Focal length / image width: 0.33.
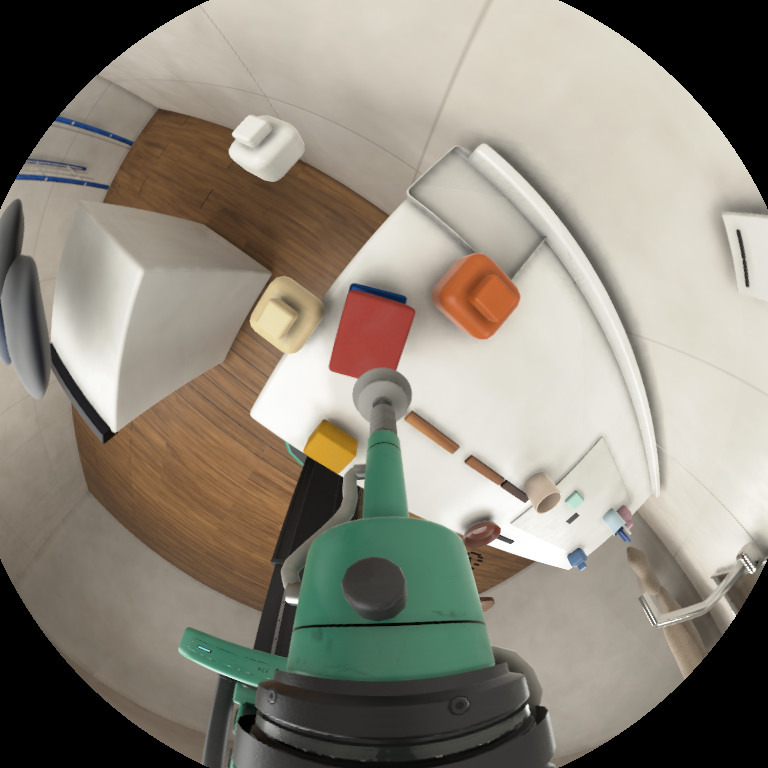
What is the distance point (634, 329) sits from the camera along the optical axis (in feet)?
1.156

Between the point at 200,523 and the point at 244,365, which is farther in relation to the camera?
the point at 200,523

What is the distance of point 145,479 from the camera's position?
168.9cm

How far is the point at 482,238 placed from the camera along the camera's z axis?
13.52 inches

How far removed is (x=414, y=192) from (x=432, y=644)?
0.451m

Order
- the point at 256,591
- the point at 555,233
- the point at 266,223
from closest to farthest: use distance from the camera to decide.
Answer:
the point at 555,233 < the point at 266,223 < the point at 256,591

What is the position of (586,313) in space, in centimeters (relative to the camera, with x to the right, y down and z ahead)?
(41.3, -14.4, 38.9)

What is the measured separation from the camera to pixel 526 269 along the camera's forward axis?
363mm

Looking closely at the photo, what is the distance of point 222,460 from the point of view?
1.557m

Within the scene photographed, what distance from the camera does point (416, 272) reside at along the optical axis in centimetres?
36.7

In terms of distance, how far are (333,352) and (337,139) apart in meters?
0.795

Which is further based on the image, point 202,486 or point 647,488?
point 202,486

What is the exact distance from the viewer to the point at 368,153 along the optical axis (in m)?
0.549

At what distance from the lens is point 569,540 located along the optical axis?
68.7cm

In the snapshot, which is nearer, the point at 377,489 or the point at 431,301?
the point at 377,489

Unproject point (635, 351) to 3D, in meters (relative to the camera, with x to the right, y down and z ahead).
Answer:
(0.611, -0.079, 0.398)

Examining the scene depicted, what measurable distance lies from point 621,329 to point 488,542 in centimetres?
63.3

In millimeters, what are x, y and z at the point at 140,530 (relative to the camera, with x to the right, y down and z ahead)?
(-3773, 2270, 2146)

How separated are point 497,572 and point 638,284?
11.076 ft

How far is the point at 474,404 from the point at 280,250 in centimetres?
118.5

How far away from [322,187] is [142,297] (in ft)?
3.307

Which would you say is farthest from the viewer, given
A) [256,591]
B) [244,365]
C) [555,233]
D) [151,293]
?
[256,591]

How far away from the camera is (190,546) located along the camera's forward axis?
2.110 metres
